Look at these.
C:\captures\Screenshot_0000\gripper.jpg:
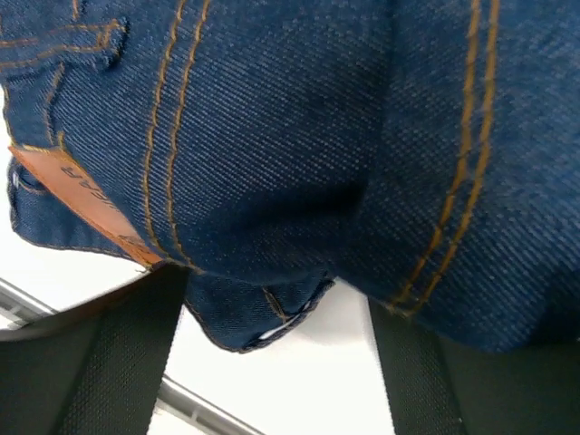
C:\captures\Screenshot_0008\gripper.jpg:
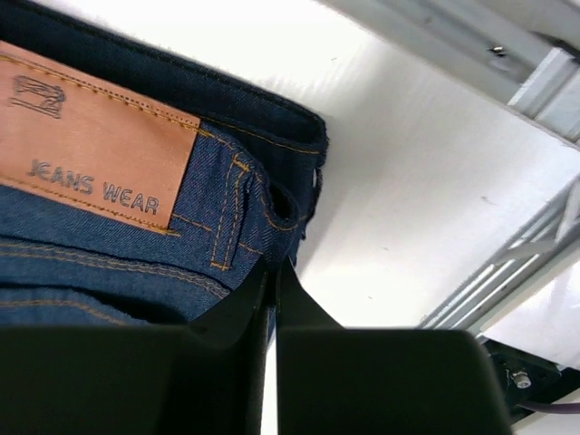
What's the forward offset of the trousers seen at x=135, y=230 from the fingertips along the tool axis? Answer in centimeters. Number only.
2.7
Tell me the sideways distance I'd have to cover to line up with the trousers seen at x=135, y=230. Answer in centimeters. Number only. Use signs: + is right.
-7.2
